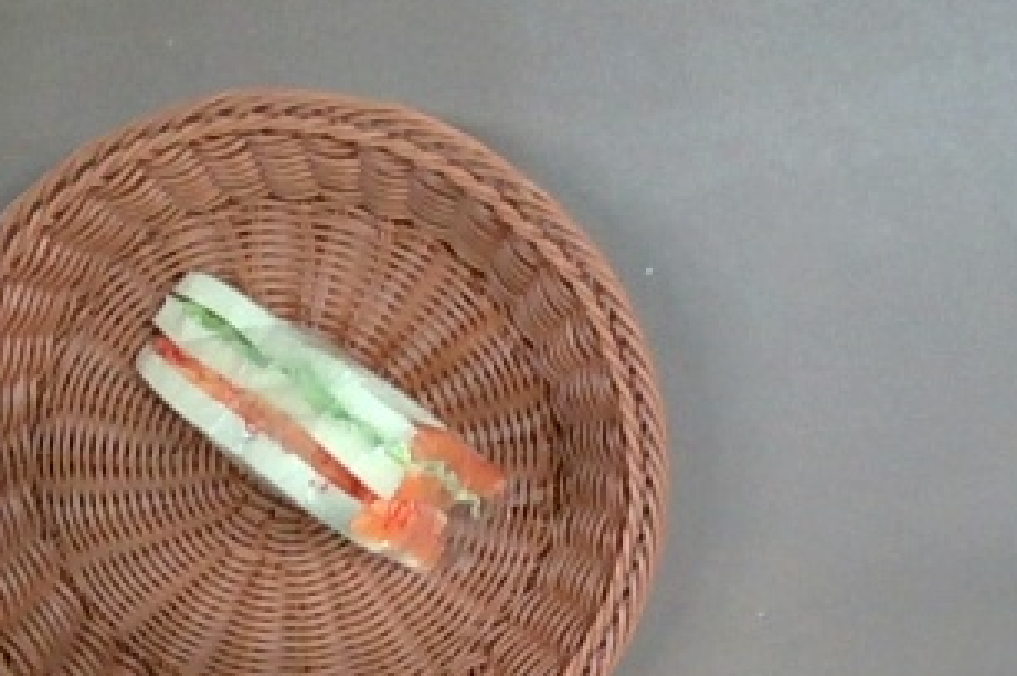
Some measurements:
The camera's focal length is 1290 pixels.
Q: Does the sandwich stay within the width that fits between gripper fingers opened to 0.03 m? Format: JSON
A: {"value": false}
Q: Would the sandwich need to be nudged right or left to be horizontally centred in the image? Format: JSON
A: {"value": "right"}
